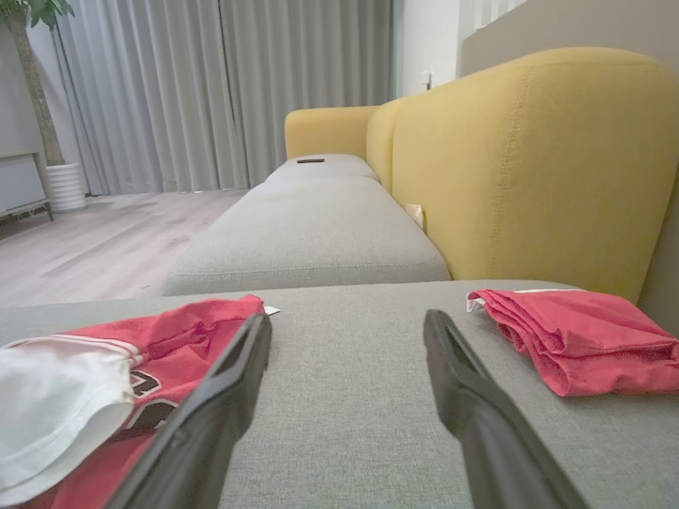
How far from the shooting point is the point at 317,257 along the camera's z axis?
708 mm

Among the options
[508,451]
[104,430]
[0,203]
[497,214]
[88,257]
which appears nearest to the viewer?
[508,451]

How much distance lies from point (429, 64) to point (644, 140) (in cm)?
190.8

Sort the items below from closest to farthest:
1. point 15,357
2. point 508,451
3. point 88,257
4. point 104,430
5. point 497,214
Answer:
point 508,451
point 104,430
point 15,357
point 497,214
point 88,257

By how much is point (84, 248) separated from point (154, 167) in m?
1.978

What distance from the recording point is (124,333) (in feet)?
0.890

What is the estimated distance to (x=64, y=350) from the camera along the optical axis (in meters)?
0.232

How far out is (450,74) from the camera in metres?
1.857

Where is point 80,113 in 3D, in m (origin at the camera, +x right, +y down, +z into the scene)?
(-2.432, -1.322, 3.643)

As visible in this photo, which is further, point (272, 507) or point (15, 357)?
point (15, 357)

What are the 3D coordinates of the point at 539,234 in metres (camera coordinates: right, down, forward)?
(0.318, -0.031, 0.604)

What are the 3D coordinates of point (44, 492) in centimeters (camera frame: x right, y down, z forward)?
(-15.8, 12.6, 18.5)

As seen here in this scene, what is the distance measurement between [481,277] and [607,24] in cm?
58.6

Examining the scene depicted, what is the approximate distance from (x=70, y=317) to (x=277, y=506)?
0.376m

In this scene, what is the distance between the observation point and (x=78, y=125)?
3677 mm

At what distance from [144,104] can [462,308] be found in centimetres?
402.5

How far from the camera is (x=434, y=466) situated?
22.0 cm

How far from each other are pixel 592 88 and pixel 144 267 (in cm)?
174.1

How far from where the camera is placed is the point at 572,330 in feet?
0.949

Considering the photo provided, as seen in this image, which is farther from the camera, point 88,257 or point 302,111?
point 302,111

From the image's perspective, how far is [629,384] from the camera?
0.863ft

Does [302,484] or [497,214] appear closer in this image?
[302,484]

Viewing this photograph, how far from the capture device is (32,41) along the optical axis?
10.253ft
